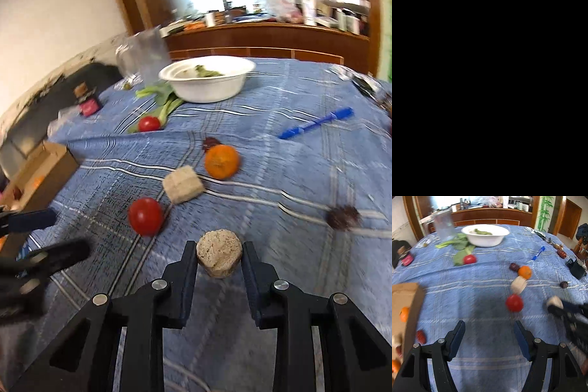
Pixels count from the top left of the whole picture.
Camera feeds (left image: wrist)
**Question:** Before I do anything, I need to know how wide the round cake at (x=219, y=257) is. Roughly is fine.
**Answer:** Roughly 1 inch.

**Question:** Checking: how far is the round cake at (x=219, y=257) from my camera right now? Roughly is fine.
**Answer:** Roughly 4 inches.

